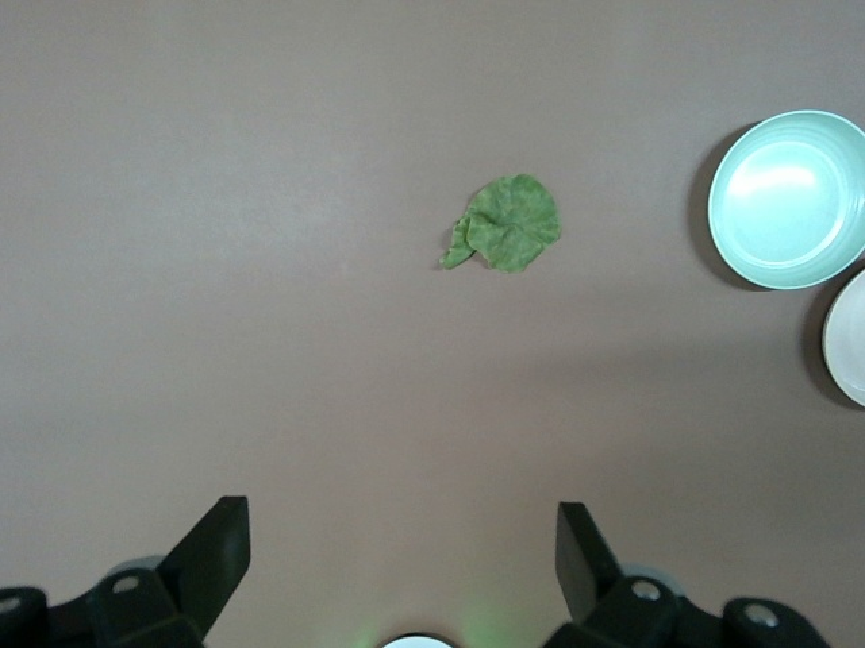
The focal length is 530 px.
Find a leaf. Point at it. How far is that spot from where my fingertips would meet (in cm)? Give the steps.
Where the fingertips would meet: at (403, 527), depth ≈ 16.4 cm
Leaf: at (508, 223), depth ≈ 61.8 cm
Forward = object depth − fingertip depth = 61.8 − 16.4 = 45.4 cm
Right of the fingertips ≈ 9.5 cm
Down from the fingertips ≈ -18.8 cm
Distance = √(forward² + right² + down²) = √(45.4² + 9.5² + (-18.8)²) = 50.0 cm
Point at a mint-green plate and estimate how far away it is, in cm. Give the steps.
Pixel: (788, 185)
Opposite edges: (786, 114), (786, 288)
Size in pixels = 288 − 114 = 174 px
Actual size ≈ 19.6 cm
Distance from the camera = focal length × actual size ÷ size in pixels = 530 × 19.6 ÷ 174 = 59.7 cm
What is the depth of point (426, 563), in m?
0.704
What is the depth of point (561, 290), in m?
0.638
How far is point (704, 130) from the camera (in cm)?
60.2
